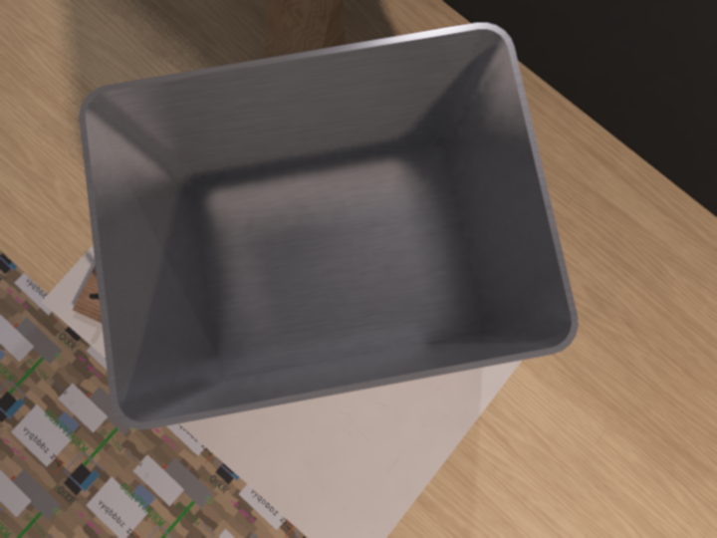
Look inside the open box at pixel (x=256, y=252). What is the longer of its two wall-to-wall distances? 13.2 inches
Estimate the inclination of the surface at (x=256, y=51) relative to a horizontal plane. 0°
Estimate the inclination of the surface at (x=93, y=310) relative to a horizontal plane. 0°
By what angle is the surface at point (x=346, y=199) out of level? 0°
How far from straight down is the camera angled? 7°
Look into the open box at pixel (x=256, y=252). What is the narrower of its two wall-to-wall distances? 10.0 inches
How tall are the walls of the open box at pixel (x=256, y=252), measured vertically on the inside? 9.0 inches
